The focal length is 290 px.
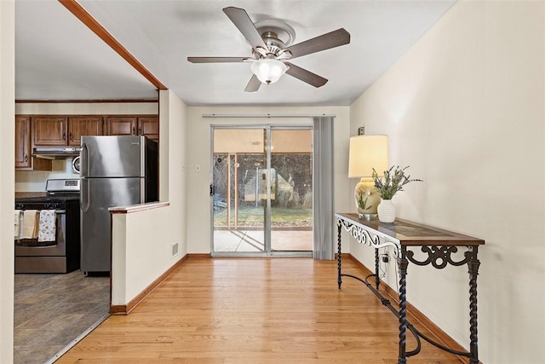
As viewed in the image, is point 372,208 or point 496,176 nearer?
point 496,176

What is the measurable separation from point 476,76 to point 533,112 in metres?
0.49

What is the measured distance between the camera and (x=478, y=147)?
5.69 ft

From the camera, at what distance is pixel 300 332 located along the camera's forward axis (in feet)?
7.31

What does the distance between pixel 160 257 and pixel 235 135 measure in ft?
6.96

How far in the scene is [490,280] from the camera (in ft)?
5.41

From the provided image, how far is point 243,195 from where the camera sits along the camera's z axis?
4586 mm

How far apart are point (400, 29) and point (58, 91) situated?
4102mm

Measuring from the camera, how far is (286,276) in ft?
11.7

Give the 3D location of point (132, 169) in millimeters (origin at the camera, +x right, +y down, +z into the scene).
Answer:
(-1684, -154, 3516)

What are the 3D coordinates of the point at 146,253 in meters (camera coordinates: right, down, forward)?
(-1.30, 0.74, 3.02)

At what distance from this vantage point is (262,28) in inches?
87.1

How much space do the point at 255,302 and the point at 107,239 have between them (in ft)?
6.67

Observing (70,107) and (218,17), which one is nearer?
(218,17)

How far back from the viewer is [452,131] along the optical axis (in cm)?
198

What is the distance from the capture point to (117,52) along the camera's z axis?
2.65m

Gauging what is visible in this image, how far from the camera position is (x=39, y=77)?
3357 millimetres

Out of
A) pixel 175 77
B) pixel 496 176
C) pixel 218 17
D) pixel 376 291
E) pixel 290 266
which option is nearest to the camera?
pixel 496 176

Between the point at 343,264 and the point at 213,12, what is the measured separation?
344cm

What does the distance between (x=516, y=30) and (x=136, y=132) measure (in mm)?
4168

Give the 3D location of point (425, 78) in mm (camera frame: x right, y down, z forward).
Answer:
(1214, -818, 2322)

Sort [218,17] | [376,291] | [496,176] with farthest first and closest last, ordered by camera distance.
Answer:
[376,291], [218,17], [496,176]
